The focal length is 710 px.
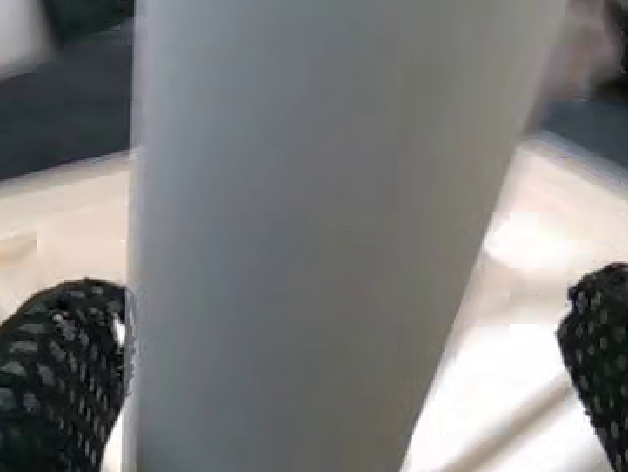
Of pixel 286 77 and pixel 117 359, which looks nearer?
pixel 286 77

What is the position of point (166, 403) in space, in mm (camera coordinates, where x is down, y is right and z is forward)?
(18, -16, 75)

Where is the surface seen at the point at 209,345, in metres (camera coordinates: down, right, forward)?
(0.011, -0.011, 0.070)

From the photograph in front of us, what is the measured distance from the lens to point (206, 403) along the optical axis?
7.2 cm

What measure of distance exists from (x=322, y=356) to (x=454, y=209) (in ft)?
0.062

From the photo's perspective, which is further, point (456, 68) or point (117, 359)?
point (117, 359)

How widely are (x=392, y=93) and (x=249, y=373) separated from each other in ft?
0.100

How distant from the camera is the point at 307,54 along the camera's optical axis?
0.058 meters

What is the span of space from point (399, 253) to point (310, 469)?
0.089ft

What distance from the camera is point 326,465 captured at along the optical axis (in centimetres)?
7.6

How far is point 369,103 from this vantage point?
2.33 inches

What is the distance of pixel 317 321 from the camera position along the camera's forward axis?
6.8cm

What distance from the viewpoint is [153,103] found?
0.068m

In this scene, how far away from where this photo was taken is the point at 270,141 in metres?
0.061

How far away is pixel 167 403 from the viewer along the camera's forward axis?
75mm

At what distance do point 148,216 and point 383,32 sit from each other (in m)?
0.030

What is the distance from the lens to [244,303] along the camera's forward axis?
0.221 feet

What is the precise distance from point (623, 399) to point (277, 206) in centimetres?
4.9

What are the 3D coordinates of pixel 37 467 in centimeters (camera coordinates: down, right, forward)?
(2.2, -2.6, 6.5)

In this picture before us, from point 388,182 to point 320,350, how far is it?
0.018 meters

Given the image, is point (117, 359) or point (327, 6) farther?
point (117, 359)
